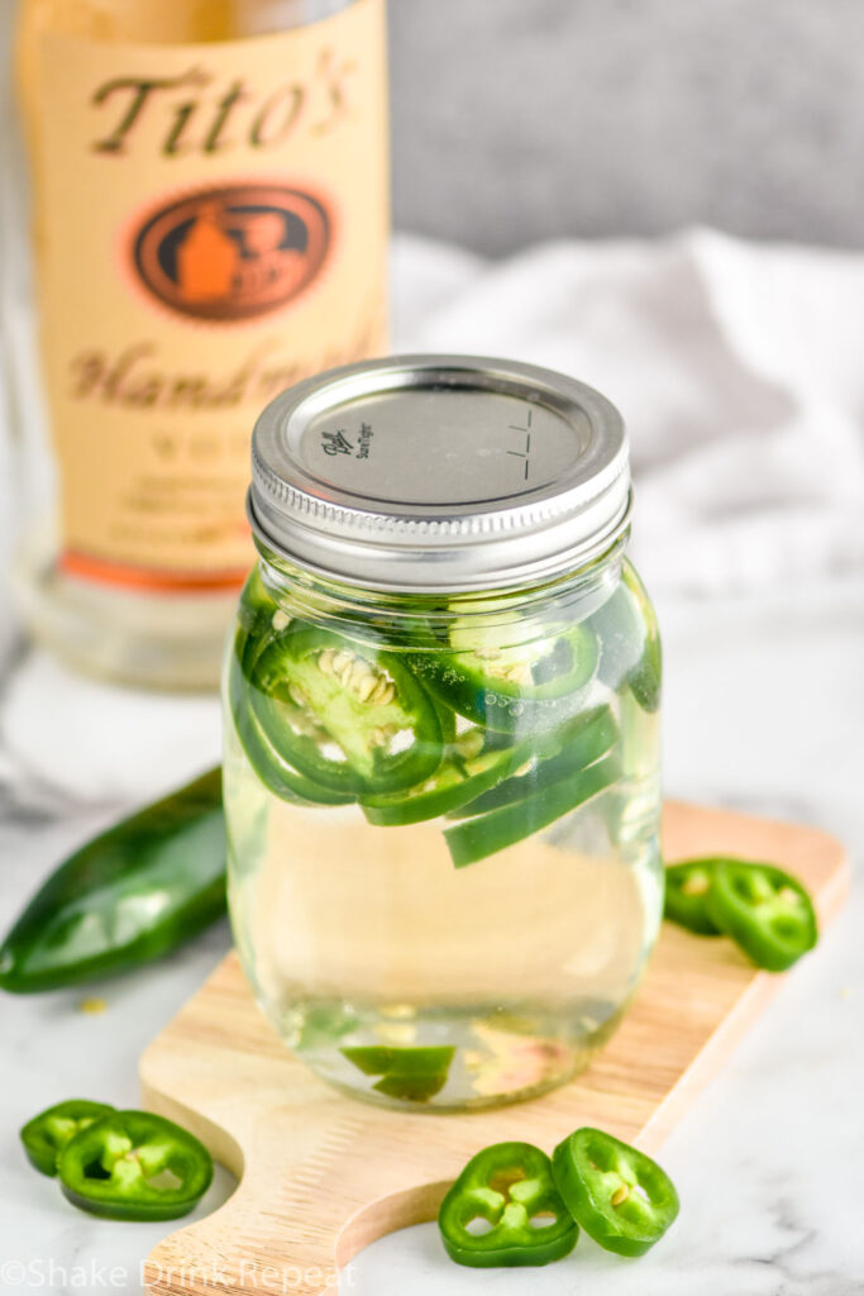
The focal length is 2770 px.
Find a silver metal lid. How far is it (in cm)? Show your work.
Pixel: (440, 475)
Opposite edges: (254, 475), (628, 472)
Span in pixels = √((628 − 254)² + (475 − 472)²) = 374 px
True span ≈ 7.0 cm
Depth = focal length × true span / span in pixels = 2770 × 7.0 / 374 = 51.8 cm
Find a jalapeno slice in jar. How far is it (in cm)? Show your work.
Pixel: (344, 711)
Opposite edges: (256, 658), (435, 767)
Span in pixels = √((435 − 256)² + (767 − 658)²) = 210 px
True span ≈ 3.9 cm
Depth = focal length × true span / span in pixels = 2770 × 3.9 / 210 = 51.4 cm
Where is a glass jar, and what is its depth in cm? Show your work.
Pixel: (442, 730)
Opposite edges: (437, 357), (447, 1109)
Span in pixels = √((447 − 437)² + (1109 − 357)²) = 752 px
True span ≈ 14.4 cm
Depth = focal length × true span / span in pixels = 2770 × 14.4 / 752 = 53.0 cm
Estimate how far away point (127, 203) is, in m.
0.685
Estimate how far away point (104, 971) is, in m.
0.602
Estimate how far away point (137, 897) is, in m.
0.602
